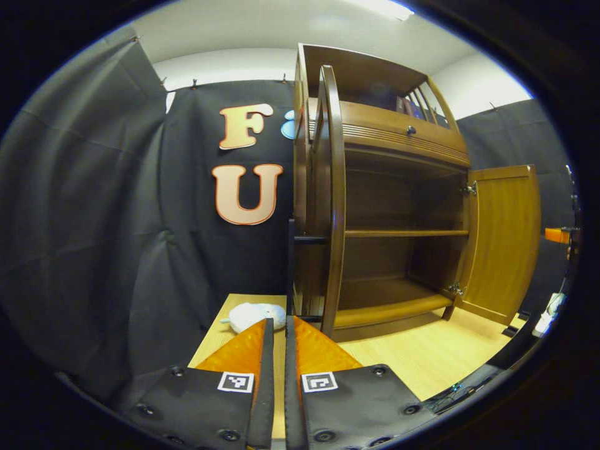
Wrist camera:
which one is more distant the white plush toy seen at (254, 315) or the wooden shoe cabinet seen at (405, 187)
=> wooden shoe cabinet
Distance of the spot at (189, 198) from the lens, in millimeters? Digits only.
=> 867
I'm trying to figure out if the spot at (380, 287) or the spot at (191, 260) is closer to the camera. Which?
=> spot at (380, 287)
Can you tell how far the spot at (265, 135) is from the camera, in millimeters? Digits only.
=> 878
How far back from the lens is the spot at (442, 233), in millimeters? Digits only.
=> 479
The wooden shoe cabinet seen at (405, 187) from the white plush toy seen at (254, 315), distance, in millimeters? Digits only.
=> 833
